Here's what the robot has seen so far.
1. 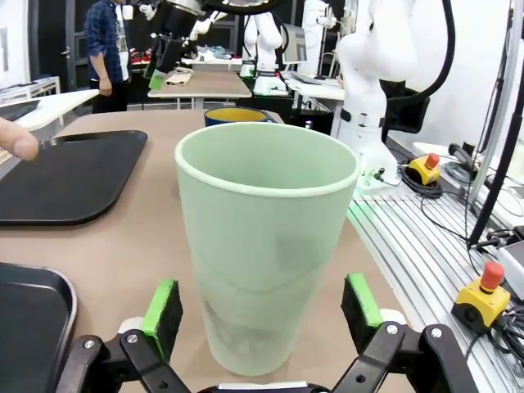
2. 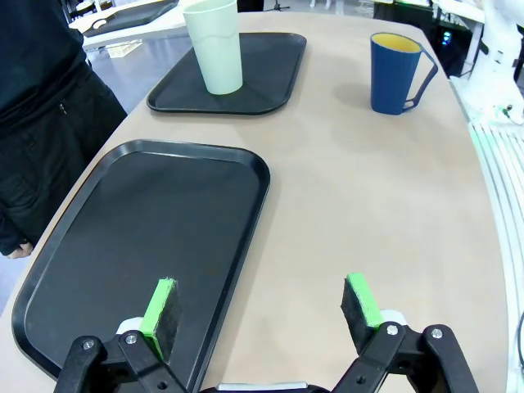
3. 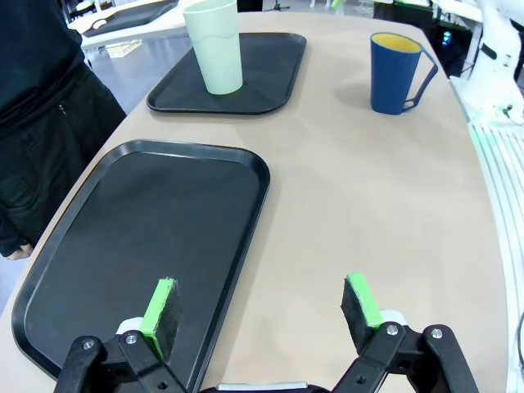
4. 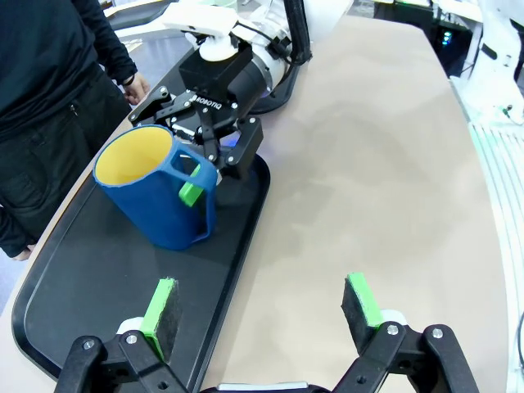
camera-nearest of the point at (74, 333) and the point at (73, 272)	point at (74, 333)
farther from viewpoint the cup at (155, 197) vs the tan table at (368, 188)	tan table
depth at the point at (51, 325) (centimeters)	26.0
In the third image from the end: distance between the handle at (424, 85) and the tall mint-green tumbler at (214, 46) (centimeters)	33.7
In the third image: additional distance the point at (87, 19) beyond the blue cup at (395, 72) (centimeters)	87.5
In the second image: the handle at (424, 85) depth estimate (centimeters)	39.0
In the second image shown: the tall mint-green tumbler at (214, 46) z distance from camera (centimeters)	41.9
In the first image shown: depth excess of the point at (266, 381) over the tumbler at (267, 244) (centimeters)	7.7
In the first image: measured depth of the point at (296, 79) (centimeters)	219.6
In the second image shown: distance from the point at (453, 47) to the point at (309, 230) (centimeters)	256.2
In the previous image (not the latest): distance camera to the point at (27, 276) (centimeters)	29.2
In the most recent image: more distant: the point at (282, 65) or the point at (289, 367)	point at (282, 65)
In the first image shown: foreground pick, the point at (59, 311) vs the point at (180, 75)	point at (59, 311)
